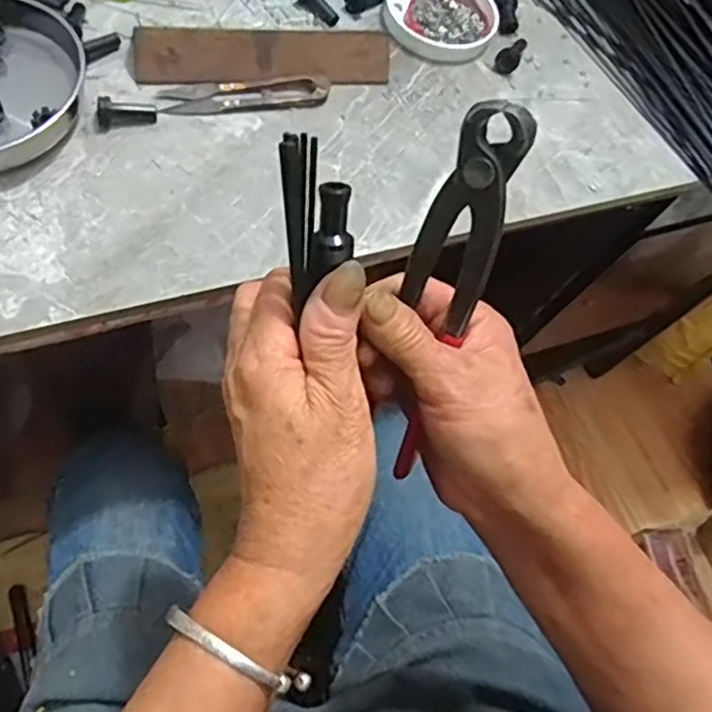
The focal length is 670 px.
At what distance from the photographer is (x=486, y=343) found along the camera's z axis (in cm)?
31.2

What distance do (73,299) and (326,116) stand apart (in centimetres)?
22.2

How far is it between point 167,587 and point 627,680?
0.316m

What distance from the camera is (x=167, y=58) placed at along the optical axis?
1.451 ft

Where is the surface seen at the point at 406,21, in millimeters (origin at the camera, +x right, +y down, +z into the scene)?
(39, -262, 515)

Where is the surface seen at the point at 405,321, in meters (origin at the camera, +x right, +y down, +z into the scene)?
(0.021, -0.016, 0.300)

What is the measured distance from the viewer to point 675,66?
1.802ft

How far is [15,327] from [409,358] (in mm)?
217

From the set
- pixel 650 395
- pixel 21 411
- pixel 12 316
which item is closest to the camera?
pixel 12 316

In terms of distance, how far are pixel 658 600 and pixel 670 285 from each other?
1308 mm

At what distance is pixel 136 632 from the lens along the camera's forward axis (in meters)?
0.474

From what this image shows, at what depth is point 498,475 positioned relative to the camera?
0.293 meters

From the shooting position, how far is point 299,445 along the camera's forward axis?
0.259 metres

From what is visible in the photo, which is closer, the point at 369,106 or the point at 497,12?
the point at 369,106

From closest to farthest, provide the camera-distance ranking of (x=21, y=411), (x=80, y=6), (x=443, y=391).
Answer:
(x=443, y=391)
(x=80, y=6)
(x=21, y=411)

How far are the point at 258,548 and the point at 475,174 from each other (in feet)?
0.543

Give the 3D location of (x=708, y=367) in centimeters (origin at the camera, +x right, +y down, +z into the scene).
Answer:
(72.1, 1.8, 148.2)

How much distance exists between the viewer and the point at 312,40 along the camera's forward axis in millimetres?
465

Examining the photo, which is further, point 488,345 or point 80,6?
point 80,6

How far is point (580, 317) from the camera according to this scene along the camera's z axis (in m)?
1.639

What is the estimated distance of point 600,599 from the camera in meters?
0.315

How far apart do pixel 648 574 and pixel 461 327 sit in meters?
0.136

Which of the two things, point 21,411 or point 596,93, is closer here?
point 596,93
